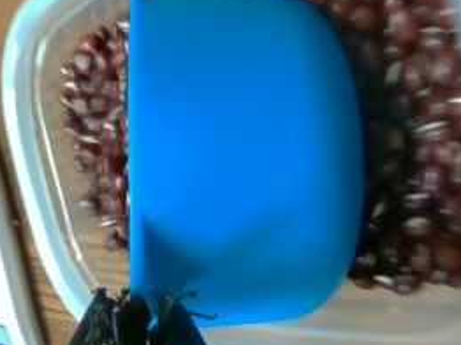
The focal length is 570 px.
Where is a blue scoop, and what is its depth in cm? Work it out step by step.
Position in the image: (241, 102)
Opposite edges: (129, 153), (361, 153)
Size in pixels = 361 - 129 = 232 px
Actual size ≈ 4.9 cm
Depth = focal length * actual size / size in pixels = 570 * 4.9 / 232 = 12.0 cm
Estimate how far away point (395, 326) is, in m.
0.12
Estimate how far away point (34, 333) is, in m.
0.35
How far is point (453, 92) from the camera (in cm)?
11.8
